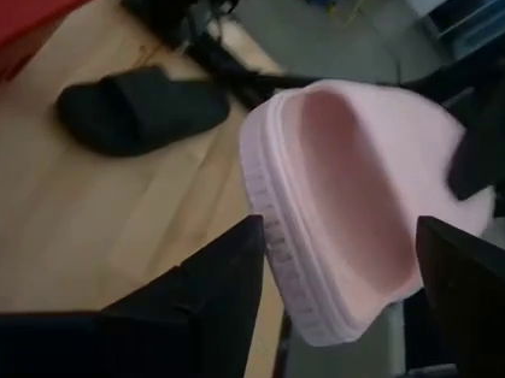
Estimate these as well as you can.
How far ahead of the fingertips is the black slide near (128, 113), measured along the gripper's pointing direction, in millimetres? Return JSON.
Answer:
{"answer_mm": 353}
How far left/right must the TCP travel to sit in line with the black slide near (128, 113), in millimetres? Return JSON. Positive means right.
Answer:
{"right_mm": -220}
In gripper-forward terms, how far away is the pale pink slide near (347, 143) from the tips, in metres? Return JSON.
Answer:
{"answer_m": 0.038}
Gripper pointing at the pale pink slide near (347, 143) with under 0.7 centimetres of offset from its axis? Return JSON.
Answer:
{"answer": false}
